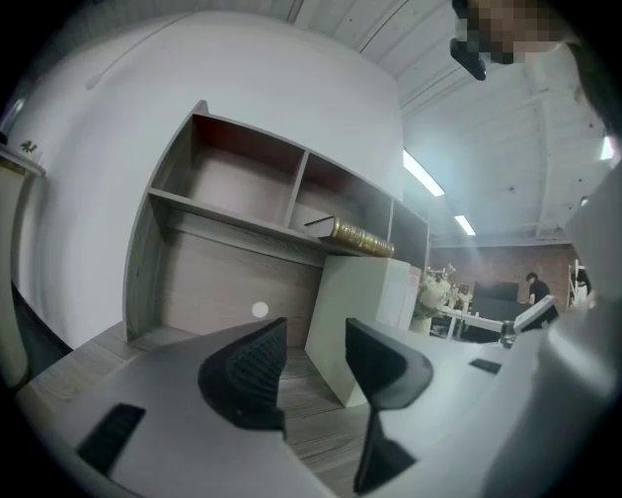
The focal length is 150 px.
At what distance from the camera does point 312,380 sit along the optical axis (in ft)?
0.960

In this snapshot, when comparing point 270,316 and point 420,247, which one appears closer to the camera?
point 270,316

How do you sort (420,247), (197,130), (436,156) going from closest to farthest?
(197,130) → (420,247) → (436,156)

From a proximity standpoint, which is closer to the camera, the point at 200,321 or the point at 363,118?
the point at 200,321

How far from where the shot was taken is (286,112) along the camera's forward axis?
0.448 metres

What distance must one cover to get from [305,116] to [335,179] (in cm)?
33.7

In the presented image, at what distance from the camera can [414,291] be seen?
284 millimetres

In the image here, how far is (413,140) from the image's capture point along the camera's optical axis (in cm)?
153.5

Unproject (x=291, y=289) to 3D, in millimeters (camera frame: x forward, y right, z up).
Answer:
(442, -59, -122)

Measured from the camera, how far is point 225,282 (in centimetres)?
37.3

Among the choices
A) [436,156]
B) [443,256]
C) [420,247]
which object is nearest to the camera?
[420,247]

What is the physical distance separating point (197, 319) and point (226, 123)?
1.684 ft

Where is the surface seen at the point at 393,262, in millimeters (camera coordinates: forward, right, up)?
(250, 150, -25)

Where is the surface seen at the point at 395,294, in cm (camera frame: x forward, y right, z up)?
(25.3, 16.0, -8.8)

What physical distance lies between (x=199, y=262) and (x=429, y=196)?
12.063 ft

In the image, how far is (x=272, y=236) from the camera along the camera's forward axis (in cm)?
39.8

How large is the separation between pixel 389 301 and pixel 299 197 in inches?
15.09

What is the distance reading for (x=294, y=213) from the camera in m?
0.452

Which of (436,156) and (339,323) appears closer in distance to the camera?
(339,323)

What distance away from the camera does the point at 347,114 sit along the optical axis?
1.822ft

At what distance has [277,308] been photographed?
427mm

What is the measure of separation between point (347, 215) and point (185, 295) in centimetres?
57.0

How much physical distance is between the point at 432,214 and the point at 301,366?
4230 mm
